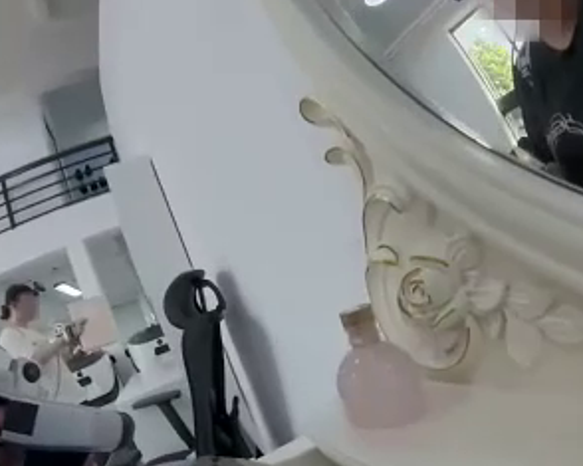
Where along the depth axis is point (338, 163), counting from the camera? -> About 13.4 in.
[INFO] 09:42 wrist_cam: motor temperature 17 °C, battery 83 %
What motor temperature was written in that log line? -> The logged motor temperature was 17 °C.
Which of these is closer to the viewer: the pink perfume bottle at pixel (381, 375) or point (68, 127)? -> The pink perfume bottle at pixel (381, 375).
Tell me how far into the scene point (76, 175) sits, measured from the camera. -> About 132.5 in.
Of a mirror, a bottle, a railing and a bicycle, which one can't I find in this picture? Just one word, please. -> Bicycle
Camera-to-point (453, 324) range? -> About 9.7 in.
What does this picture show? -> It shows a tilted close view of an ornate cream mirror frame with a small pink bottle beside it, in a bright room where a person is visible in the background.
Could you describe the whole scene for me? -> The view is tilted, with a cream mirror frame decorated with carved flowers filling the right side and a round pink bottle sitting near its base. On the left, beyond a white wall, a person in a light top stands in a bright white space beneath a dark railing. Part of someone in dark clothing is reflected in the mirror, with green leaves showing through a window.
